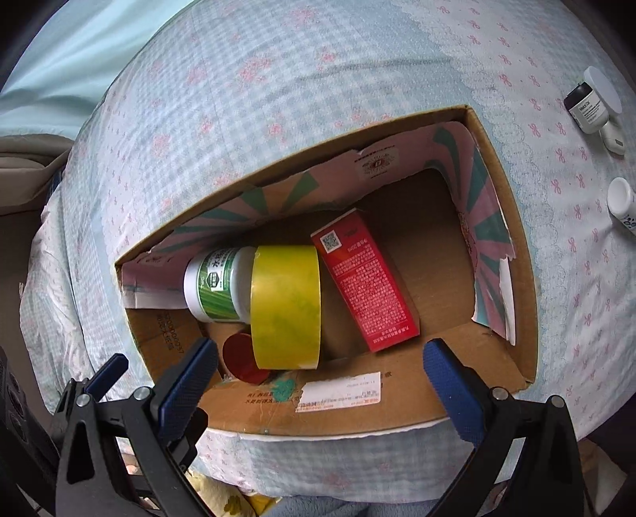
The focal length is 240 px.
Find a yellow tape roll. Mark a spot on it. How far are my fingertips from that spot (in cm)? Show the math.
Where the fingertips would meet: at (320, 339), depth ≈ 12.9 cm
Yellow tape roll: at (286, 278), depth ≈ 14.9 cm
Forward = object depth − fingertip depth = 14.9 − 12.9 = 2.0 cm
Right of the fingertips ≈ -2.1 cm
Down from the fingertips ≈ -3.2 cm
Distance = √(forward² + right² + down²) = √(2.0² + (-2.1)² + (-3.2)²) = 4.3 cm
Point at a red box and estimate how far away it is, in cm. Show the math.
Position in the image: (365, 280)
Edge pixels: (334, 220), (399, 342)
Size in pixels = √((399 − 334)² + (342 − 220)²) = 138 px
Actual size ≈ 10.3 cm
Distance = focal length × actual size / size in pixels = 240 × 10.3 / 138 = 17.9 cm
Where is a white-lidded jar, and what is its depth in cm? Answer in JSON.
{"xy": [217, 278], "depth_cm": 17.9}
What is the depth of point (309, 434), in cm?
13.8
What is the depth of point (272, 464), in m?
0.28
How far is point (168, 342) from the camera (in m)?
0.22
